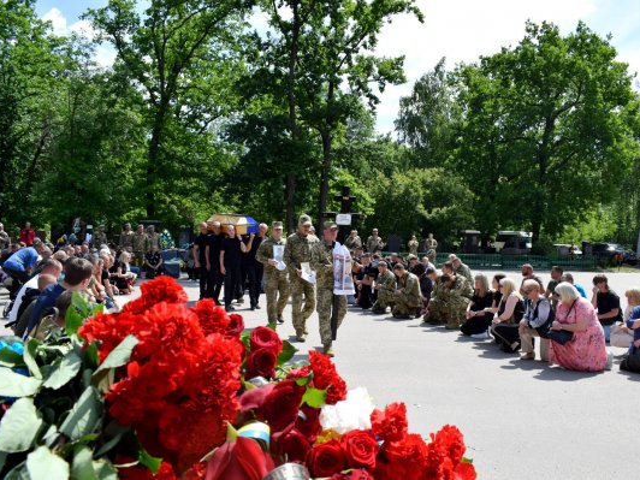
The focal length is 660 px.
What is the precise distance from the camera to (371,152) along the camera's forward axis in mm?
32886

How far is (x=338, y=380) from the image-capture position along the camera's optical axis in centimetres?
206

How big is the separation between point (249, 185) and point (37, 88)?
571 inches

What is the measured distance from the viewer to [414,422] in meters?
6.41

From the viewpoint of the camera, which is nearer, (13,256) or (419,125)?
(13,256)

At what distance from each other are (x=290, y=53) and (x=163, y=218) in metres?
10.8

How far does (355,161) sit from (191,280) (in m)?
12.7

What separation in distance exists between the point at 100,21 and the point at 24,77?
5.54m

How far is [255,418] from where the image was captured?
1830 mm

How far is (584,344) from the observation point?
9458 millimetres

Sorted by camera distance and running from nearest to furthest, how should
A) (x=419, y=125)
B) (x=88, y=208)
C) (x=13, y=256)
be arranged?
(x=13, y=256) < (x=88, y=208) < (x=419, y=125)

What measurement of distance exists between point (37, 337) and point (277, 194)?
28.7 m

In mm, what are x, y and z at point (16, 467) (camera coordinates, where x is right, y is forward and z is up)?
(-650, 1426, -487)

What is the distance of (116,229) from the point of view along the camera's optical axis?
108 feet

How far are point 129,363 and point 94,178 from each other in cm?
2873

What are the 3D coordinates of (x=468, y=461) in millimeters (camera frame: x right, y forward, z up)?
(467, 2058, -695)

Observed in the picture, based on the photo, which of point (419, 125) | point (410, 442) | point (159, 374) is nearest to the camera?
point (159, 374)

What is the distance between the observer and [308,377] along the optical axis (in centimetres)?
199

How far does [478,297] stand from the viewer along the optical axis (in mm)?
13139

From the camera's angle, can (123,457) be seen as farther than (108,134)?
No

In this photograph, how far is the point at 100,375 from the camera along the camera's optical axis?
162 centimetres

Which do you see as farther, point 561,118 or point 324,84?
point 561,118

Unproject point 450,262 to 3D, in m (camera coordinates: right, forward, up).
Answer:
(2.97, 14.89, -0.52)
